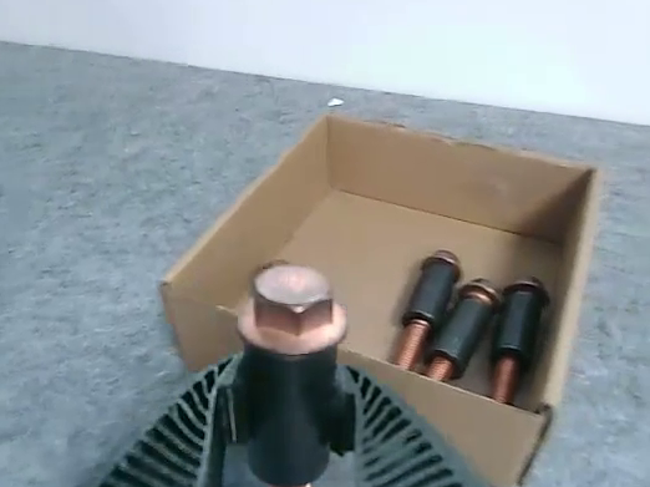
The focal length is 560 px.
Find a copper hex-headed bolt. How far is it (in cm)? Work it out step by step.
Location: (427, 302)
Edge pixels: (408, 303), (441, 316)
Span in pixels = √((441 - 408)² + (316 - 303)²) = 35 px
True span ≈ 1.6 cm
Distance = focal length × true span / span in pixels = 560 × 1.6 / 35 = 25.6 cm
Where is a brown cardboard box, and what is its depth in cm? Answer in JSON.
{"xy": [364, 198], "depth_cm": 33.9}
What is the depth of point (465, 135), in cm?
39.6
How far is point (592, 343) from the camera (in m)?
0.255
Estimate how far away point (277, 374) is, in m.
0.106
